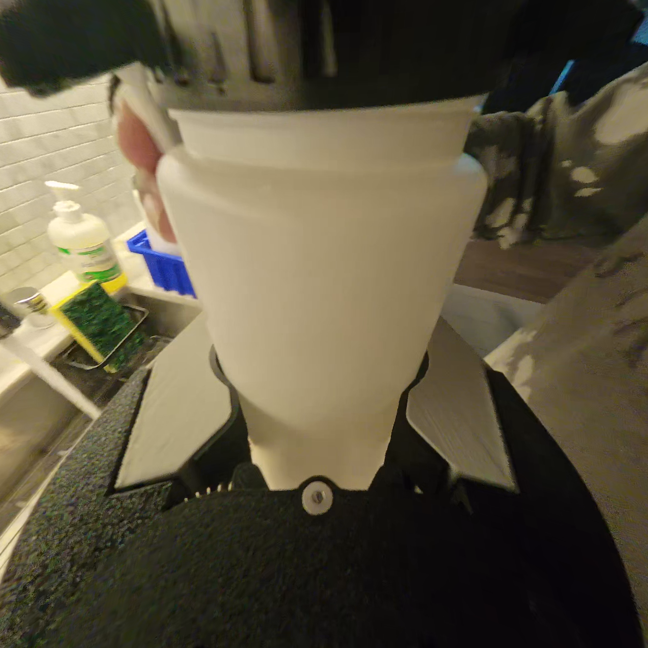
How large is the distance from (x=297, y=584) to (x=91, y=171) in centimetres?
79.2

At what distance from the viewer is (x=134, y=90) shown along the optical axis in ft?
0.202

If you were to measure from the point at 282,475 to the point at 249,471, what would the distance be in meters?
0.047

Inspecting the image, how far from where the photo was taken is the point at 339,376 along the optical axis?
2.38 inches

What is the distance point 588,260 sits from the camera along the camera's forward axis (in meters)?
2.972

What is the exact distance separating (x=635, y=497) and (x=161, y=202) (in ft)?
0.836

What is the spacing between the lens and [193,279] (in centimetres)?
6.1

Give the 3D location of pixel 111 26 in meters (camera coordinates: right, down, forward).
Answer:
(-0.029, -0.040, 0.037)

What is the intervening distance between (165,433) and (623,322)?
0.261 m

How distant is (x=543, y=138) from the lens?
24.8cm

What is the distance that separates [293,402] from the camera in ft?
0.220

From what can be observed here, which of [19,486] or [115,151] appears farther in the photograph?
[115,151]

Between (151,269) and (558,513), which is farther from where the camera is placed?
(151,269)

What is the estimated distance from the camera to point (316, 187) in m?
0.039

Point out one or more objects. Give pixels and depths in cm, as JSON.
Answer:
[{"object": "patterned sleeve", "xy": [561, 175], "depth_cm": 24.8}, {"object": "yellow-green sponge", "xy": [98, 322], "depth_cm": 49.1}, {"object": "white plastic bottle", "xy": [322, 245], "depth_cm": 4.2}, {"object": "soap pump bottle", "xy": [82, 242], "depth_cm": 46.0}, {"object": "cap", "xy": [315, 95], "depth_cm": 3.3}]

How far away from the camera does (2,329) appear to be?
0.201 metres

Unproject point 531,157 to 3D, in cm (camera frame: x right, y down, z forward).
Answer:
(19.3, -15.5, 25.4)

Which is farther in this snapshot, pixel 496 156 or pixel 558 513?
pixel 496 156
